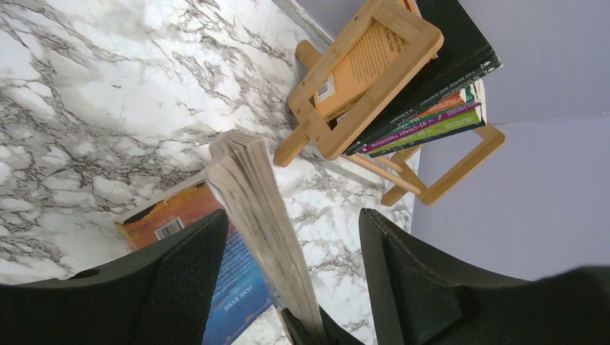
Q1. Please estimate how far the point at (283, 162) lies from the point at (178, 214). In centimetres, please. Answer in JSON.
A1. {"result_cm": 17.6}

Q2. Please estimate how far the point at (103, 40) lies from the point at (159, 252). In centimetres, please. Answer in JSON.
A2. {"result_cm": 32.3}

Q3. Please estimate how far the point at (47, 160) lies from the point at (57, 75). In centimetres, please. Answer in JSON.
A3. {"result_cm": 8.1}

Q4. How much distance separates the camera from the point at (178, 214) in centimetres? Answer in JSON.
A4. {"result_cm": 34.7}

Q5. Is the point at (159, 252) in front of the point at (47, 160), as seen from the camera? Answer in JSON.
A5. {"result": true}

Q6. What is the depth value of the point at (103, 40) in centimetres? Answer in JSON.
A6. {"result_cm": 31.5}

